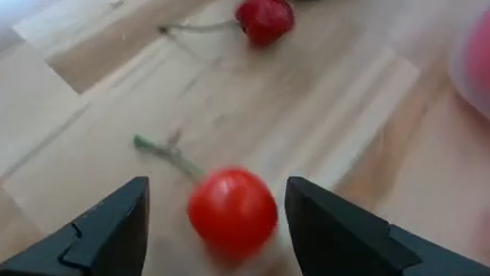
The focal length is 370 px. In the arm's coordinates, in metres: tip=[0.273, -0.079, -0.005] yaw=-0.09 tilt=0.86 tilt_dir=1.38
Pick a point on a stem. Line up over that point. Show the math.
Stem: at (164, 153)
Going straight down, the gripper lands at: (225, 196)
Gap right in the image ≈ -0.018 m
Gap up in the image ≈ 0.016 m
Image right, in the arm's axes = (cos(yaw), sin(yaw)) = (cos(-0.09), sin(-0.09)) = (0.996, -0.090)
Image up, in the arm's axes = (-sin(yaw), cos(yaw)) = (0.090, 0.996)
Move = gap right · image right + gap up · image up = -0.018 · (0.996, -0.090) + 0.016 · (0.090, 0.996) = (-0.016, 0.018) m
New position = tip + move = (0.273, -0.079) + (-0.016, 0.018) = (0.257, -0.061) m
Length of the move = √((-0.016)² + 0.018²) = 0.024 m
Lined up already (within 0.02 m)? 0.024 ≥ 0.02, so no
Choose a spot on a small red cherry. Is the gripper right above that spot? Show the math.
Small red cherry: at (233, 212)
Going straight down, the gripper lands at: (225, 196)
Gap right in the image ≈ 0.002 m
Gap up in the image ≈ -0.007 m
Image right, in the arm's axes = (cos(yaw), sin(yaw)) = (cos(-0.09), sin(-0.09)) = (0.996, -0.090)
Image up, in the arm's axes = (-sin(yaw), cos(yaw)) = (0.090, 0.996)
Move = gap right · image right + gap up · image up = 0.002 · (0.996, -0.090) + (-0.007) · (0.090, 0.996) = (0.001, -0.007) m
New position = tip + move = (0.273, -0.079) + (0.001, -0.007) = (0.274, -0.086) m
Length of the move = √(0.001² + (-0.007)²) = 0.007 m
Lined up (within 0.02 m)? 0.007 < 0.02, so yes
